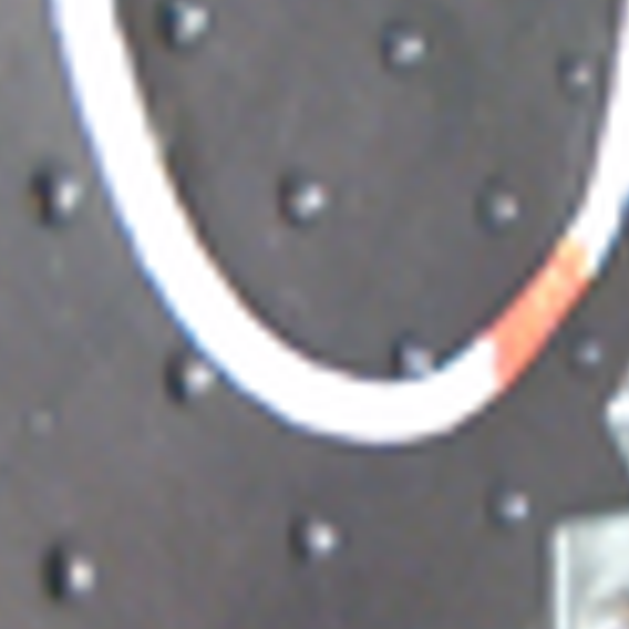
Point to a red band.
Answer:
[541, 314]

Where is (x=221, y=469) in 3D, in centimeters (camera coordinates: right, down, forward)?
(-1.2, 1.5, 14.2)

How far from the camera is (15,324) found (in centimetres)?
12.9

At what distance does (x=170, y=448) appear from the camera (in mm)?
138

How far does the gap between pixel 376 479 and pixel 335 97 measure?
4.1 cm

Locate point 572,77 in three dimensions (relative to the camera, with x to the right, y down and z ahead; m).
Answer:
(0.043, -0.031, 0.179)

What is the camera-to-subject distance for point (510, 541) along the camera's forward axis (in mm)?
166

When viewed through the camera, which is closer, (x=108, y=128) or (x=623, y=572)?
(x=108, y=128)

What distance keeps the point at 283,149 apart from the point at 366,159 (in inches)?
0.53

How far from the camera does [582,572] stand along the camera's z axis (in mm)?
170

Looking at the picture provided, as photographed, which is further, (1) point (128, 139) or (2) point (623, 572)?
(2) point (623, 572)

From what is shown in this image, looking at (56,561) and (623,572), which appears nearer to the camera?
(56,561)

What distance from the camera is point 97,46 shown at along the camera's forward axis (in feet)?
0.426

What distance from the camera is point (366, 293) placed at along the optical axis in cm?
15.4

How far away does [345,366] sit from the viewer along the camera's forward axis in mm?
152

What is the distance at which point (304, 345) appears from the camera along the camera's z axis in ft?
0.489

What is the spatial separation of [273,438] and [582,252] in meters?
0.053

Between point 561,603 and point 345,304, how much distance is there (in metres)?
0.053
